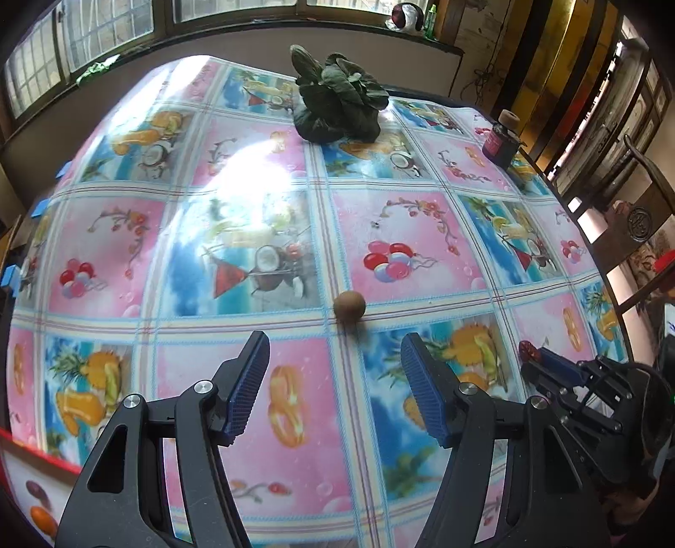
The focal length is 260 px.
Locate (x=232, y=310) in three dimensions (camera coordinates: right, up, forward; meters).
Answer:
(-0.074, -0.025, 0.176)

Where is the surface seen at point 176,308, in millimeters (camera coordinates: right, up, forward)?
(-121, -25, 171)

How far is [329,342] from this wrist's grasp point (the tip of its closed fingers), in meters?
0.044

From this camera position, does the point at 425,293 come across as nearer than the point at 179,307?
No

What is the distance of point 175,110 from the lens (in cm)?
24.1

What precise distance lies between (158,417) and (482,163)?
0.456 meters

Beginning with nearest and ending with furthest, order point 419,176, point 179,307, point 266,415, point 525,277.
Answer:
point 266,415
point 179,307
point 525,277
point 419,176

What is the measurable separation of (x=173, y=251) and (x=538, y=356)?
0.331 meters

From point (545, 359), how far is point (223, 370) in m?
0.240

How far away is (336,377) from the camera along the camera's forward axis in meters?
0.161

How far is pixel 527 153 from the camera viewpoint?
0.981 meters

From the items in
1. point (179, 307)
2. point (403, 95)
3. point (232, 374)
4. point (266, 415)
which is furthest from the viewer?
point (403, 95)

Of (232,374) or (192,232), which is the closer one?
(232,374)

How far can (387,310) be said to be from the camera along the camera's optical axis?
189mm

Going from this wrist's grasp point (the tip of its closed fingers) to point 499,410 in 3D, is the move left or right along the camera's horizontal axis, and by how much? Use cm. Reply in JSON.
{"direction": "right", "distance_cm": 5.6}

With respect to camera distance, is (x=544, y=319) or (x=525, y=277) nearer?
(x=544, y=319)

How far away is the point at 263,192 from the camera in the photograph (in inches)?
9.39

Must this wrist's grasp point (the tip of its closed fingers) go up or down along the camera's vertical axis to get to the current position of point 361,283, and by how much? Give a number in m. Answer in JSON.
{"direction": "up", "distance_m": 0.029}

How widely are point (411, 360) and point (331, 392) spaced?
75 mm

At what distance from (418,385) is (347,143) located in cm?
29.9

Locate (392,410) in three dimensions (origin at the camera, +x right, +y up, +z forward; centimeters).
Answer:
(3.9, -9.0, 15.3)

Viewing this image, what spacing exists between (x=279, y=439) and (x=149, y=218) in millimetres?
228

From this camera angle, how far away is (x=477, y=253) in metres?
0.229

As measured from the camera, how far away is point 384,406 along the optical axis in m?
0.154

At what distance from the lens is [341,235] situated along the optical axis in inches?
8.67

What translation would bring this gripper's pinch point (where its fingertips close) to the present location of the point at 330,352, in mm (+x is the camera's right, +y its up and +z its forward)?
(-2, -17, 39)

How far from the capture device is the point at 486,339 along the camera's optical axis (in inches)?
7.28
